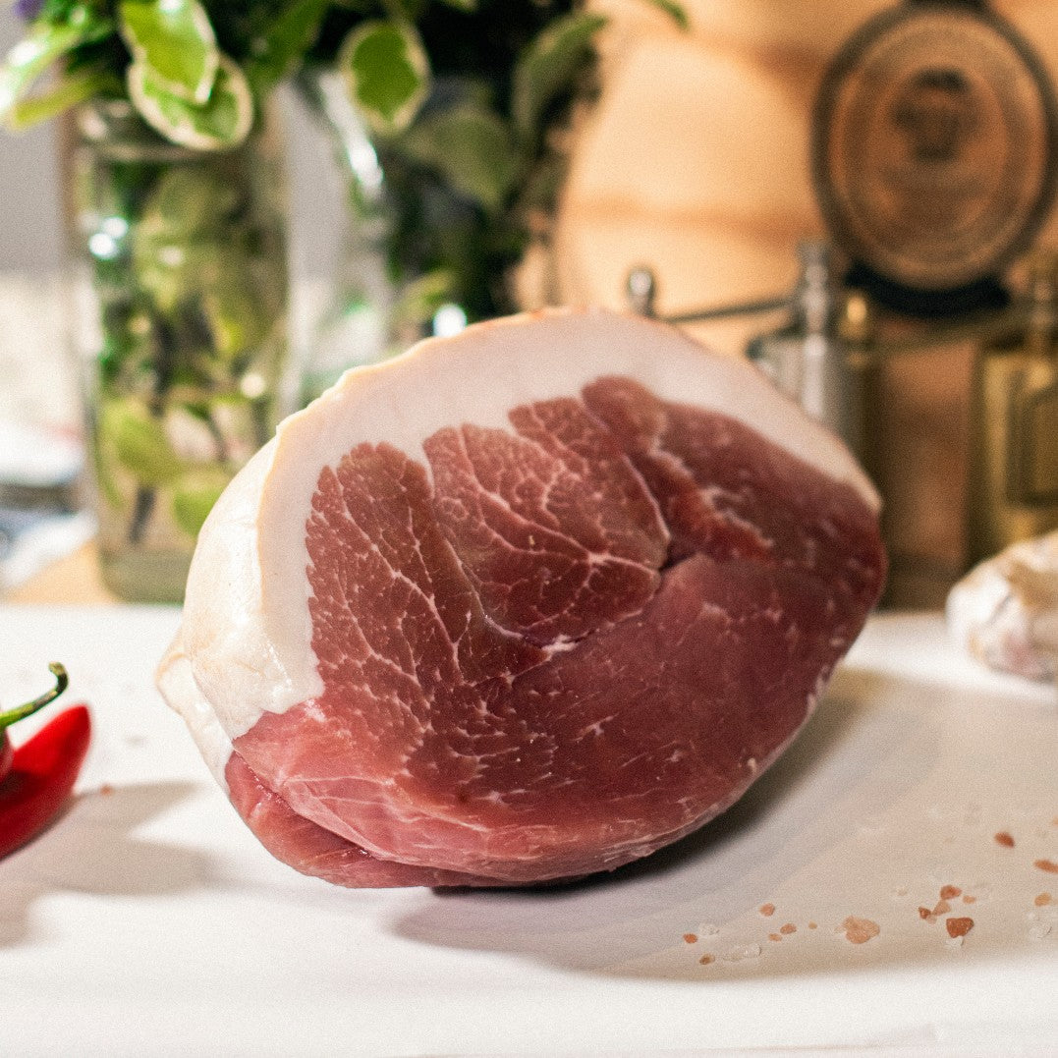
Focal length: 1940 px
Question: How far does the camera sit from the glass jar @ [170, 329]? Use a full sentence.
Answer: The distance from the camera to the glass jar @ [170, 329] is 70.6 centimetres.

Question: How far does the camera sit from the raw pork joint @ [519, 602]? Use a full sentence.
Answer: The distance from the camera to the raw pork joint @ [519, 602] is 50.2 centimetres.

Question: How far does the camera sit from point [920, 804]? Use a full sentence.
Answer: The distance from the camera to point [920, 804] is 54.7 centimetres.

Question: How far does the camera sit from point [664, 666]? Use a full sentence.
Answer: The distance from the camera to point [664, 666] is 51.2 centimetres.

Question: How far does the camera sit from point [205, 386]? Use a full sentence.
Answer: The distance from the camera to point [205, 386] is 71.2 centimetres.

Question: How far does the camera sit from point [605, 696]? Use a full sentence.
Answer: The distance from the camera to point [605, 696] is 50.2 centimetres.

